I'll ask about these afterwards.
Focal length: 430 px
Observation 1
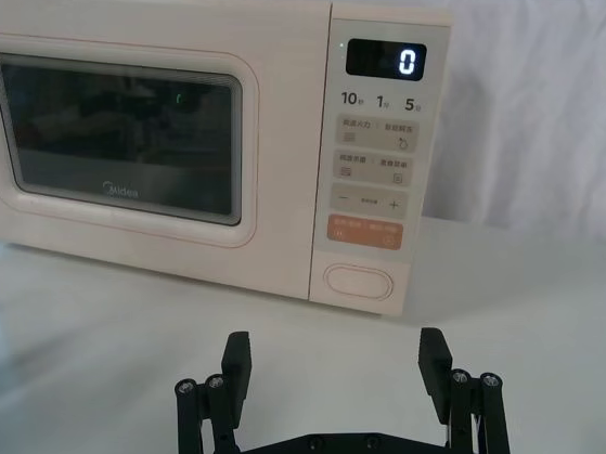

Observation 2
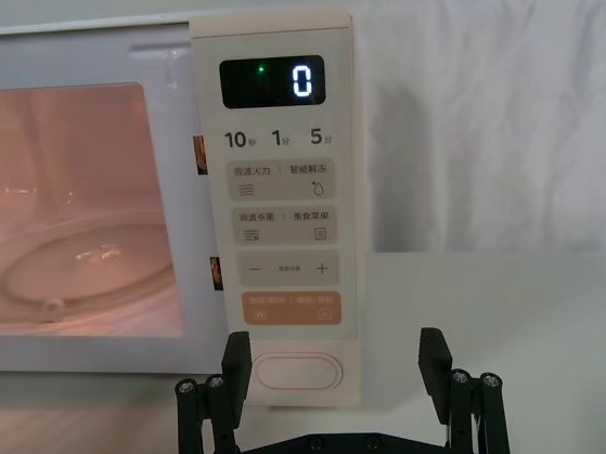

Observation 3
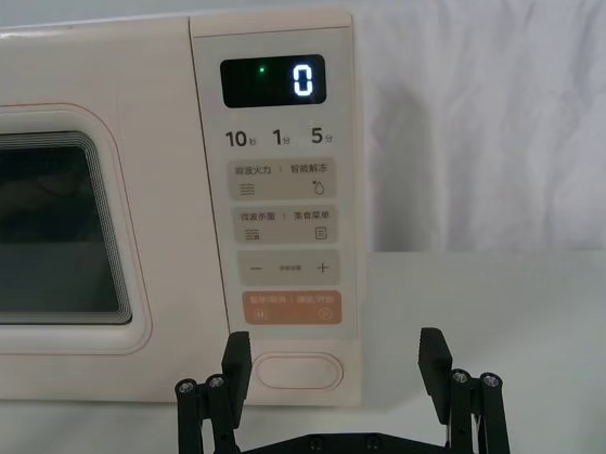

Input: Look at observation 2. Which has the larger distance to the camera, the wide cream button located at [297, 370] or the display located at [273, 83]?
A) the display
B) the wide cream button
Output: B
